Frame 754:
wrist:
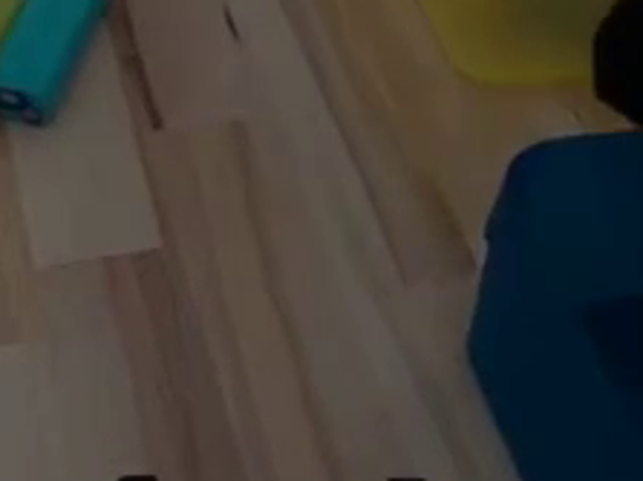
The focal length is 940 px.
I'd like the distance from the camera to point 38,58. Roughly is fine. Close to 32 centimeters.
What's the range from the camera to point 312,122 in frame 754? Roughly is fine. 34 centimeters or so.
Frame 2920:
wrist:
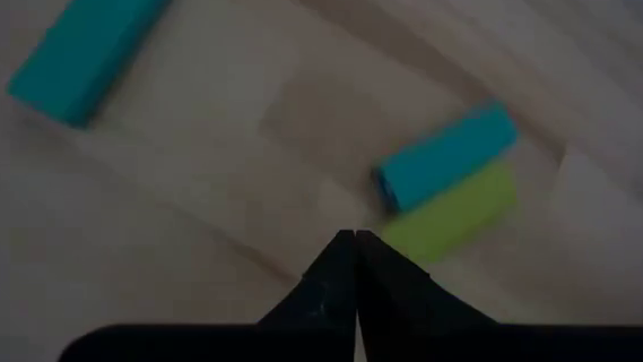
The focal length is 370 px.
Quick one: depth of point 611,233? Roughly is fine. About 21 centimeters from the camera.
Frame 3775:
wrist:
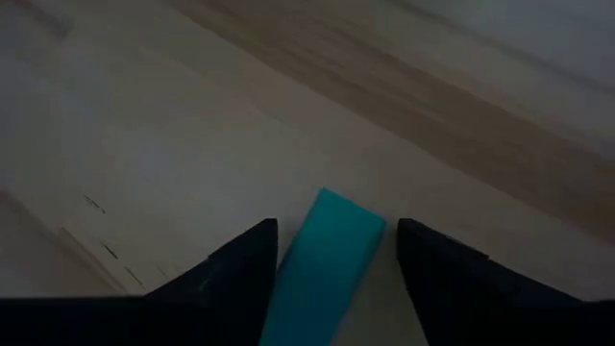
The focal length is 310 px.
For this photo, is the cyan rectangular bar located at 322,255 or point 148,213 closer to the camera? That's the cyan rectangular bar located at 322,255.
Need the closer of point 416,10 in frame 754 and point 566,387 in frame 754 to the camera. Point 566,387 in frame 754.
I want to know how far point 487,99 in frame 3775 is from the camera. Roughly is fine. About 11 centimeters.
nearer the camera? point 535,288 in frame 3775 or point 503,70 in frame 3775 Point 535,288 in frame 3775 is closer.
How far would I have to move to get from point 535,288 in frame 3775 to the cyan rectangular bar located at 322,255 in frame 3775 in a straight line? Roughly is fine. Around 6 centimeters, point to point.
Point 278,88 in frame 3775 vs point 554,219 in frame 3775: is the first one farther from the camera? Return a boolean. true
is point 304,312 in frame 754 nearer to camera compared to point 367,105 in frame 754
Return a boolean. true
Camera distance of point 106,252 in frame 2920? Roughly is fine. 15 centimeters, roughly.
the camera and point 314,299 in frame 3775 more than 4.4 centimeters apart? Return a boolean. true
